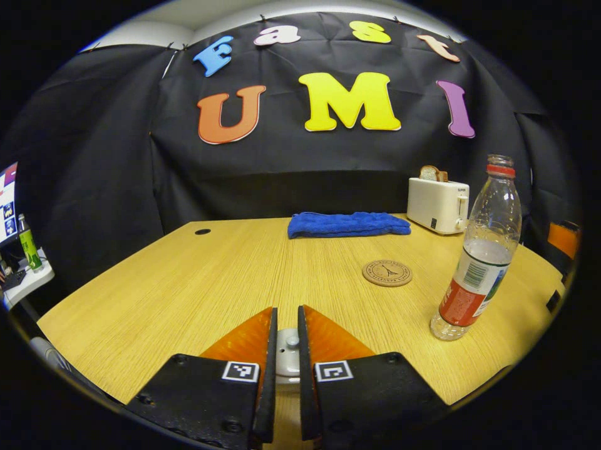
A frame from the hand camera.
What's the depth of pixel (208,115) in this frame in cm? Round it. Number only.
Answer: 66
Of the two, pixel (312,78) and pixel (343,314), which is closest to the camera?
Answer: pixel (343,314)
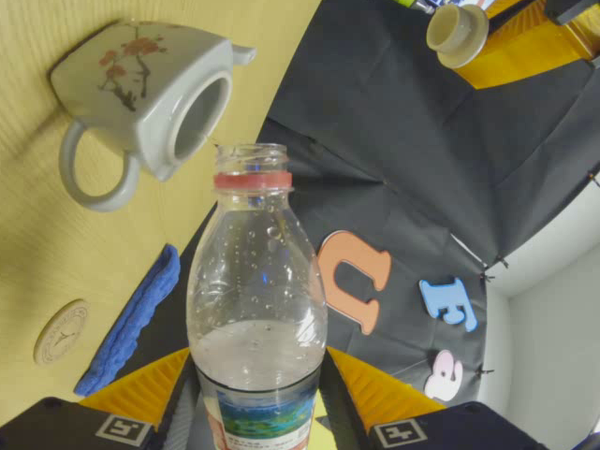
What's the depth of pixel (354,218) in this frame in cm? Round it. Number only.
Answer: 110
Of the two, pixel (317,71) and pixel (190,409), which is closest to the camera?
Answer: pixel (190,409)
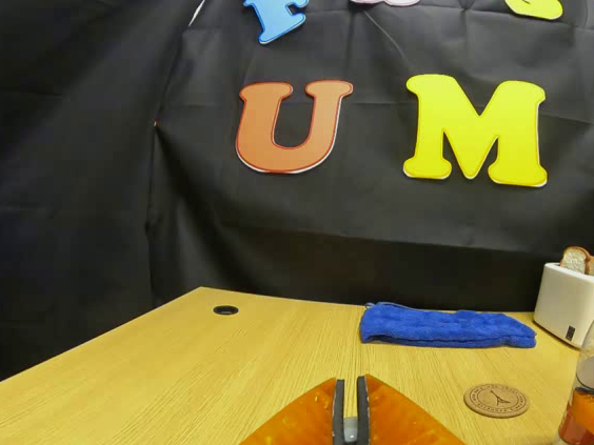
What's the depth of pixel (235,439) in this frame in cm? Round it. Number only.
Answer: 27
Of the two, pixel (86,328) and pixel (483,294), which is closest to the camera?
Answer: pixel (483,294)
